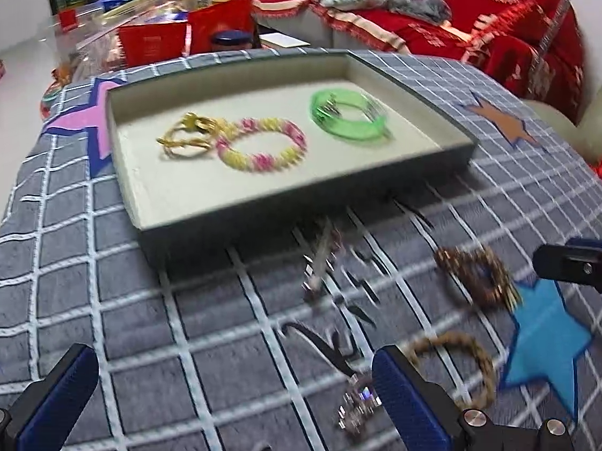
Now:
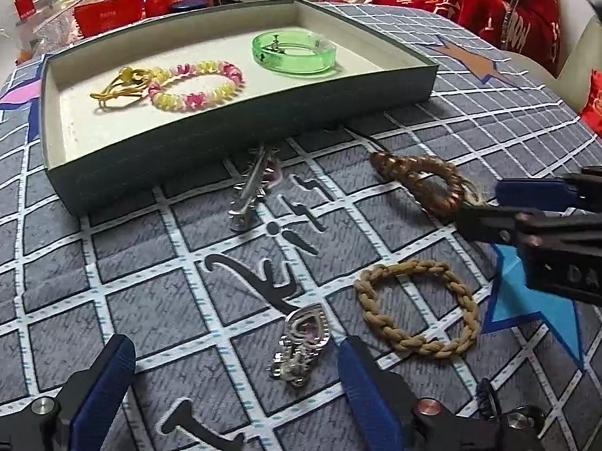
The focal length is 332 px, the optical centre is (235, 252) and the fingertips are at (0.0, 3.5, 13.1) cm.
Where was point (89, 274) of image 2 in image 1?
[174, 330]
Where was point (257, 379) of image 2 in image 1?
[323, 429]
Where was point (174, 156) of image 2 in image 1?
[253, 225]
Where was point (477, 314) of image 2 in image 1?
[494, 377]
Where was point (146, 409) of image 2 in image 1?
out of view
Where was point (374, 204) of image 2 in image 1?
[420, 280]
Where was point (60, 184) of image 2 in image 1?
[146, 241]
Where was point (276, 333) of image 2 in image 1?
[341, 392]
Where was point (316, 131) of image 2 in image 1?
[370, 201]
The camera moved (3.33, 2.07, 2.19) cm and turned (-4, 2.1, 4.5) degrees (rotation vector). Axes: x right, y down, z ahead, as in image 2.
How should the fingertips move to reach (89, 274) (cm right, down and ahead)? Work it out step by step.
Same point in image 1: (174, 330)
Lens distortion: too large to triangulate
Depth ≈ 14.6 cm
Right of the camera ≈ -6.9 cm
Down from the camera ≈ 1.0 cm
From the fingertips = (right, down, depth) - fingertips = (-6.9, 1.0, 14.6) - (0.0, 3.5, 13.1) = (-6.9, -2.5, 1.5) cm
If I closed now, would that point be between the fingertips? no
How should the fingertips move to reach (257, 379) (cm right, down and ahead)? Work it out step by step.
Same point in image 1: (323, 429)
Lens distortion: too large to triangulate
Depth ≈ 11.8 cm
Right of the camera ≈ 0.8 cm
Down from the camera ≈ 4.8 cm
From the fingertips = (right, down, depth) - fingertips = (0.8, 4.8, 11.8) - (0.0, 3.5, 13.1) = (0.8, 1.3, -1.3) cm
If I closed now, would that point be between the fingertips? yes
